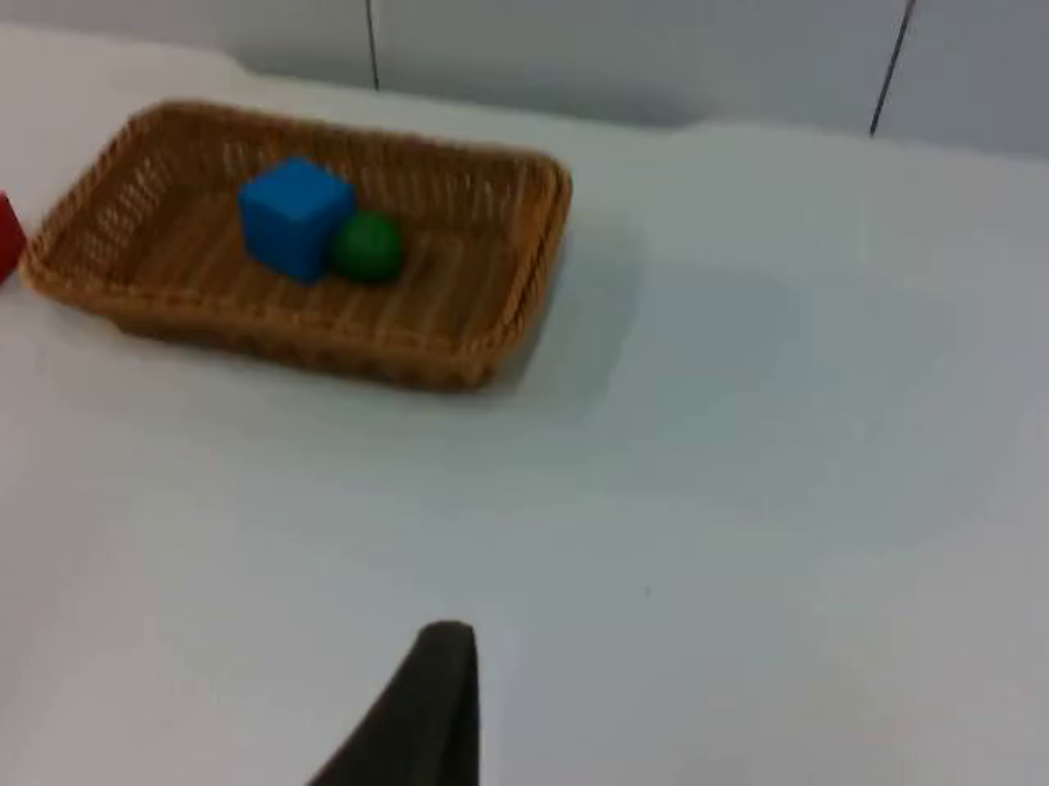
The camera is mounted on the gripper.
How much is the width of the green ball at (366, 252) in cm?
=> 4.4 cm.
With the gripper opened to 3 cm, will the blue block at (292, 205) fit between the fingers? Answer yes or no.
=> No.
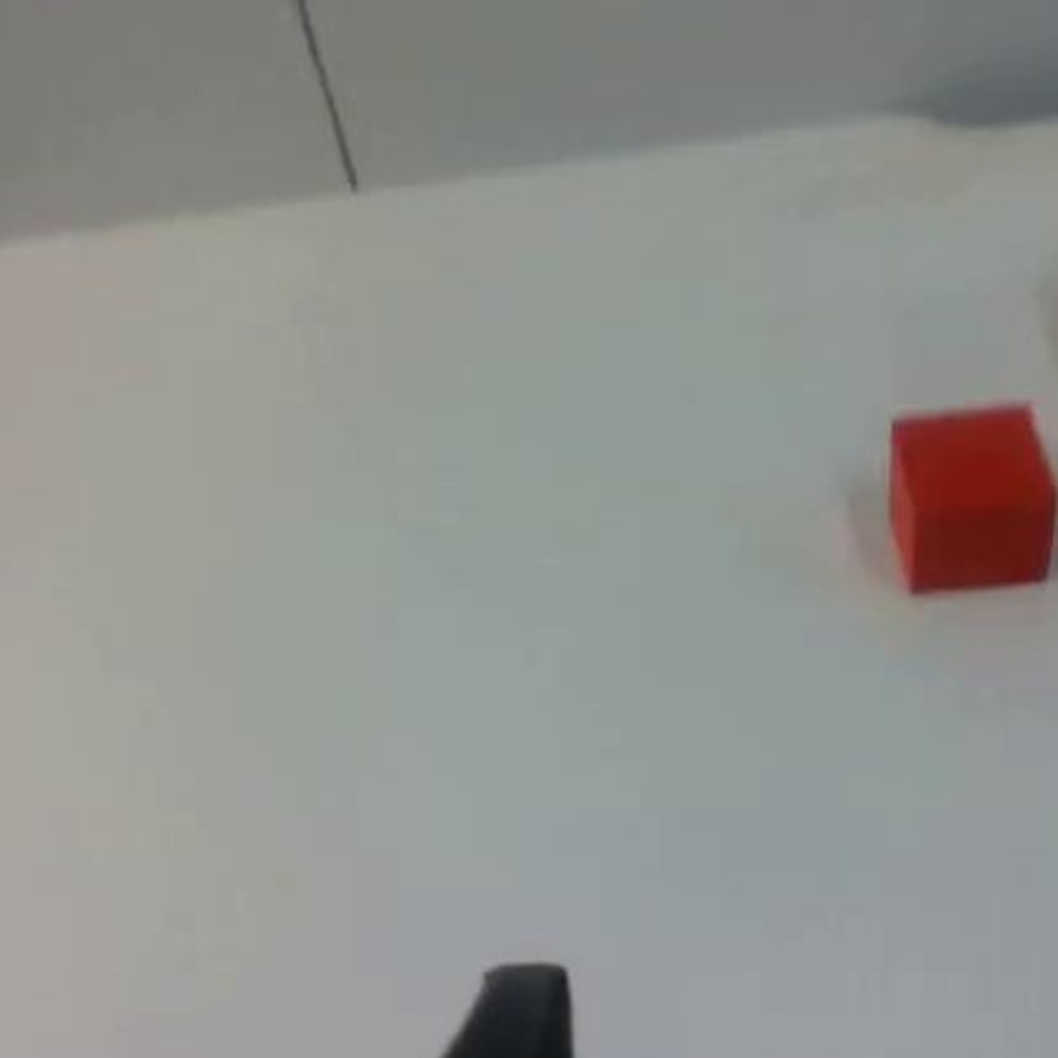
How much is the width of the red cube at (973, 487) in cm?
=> 5.6 cm.
